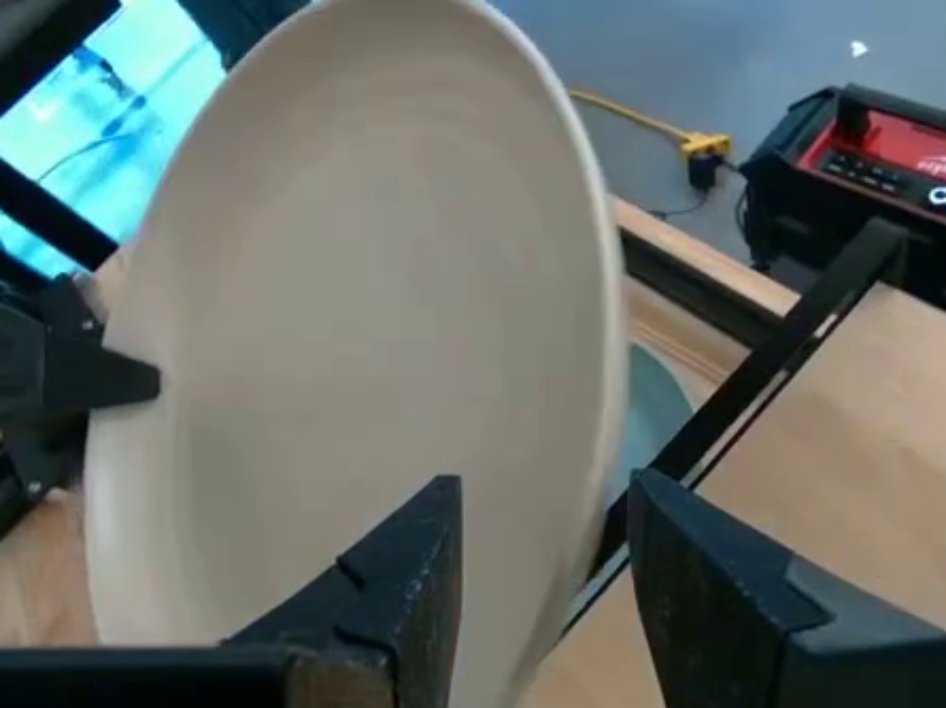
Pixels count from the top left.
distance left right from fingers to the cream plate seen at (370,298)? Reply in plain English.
To be in line with the cream plate seen at (370,298), the fingertips should slide 4.2 cm left.
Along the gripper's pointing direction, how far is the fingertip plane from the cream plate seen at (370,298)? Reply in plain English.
Looking down the gripper's axis, the fingertips are behind the cream plate seen at (370,298) by 9.6 cm.
